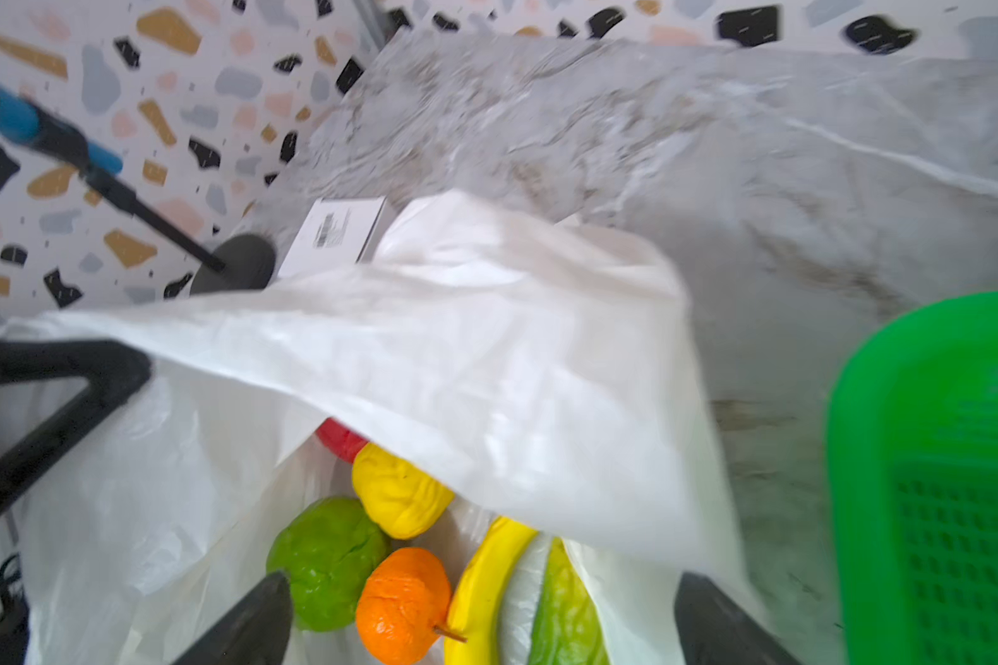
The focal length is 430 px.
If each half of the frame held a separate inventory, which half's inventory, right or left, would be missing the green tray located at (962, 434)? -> left
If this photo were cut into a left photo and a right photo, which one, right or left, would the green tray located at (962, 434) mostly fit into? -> right
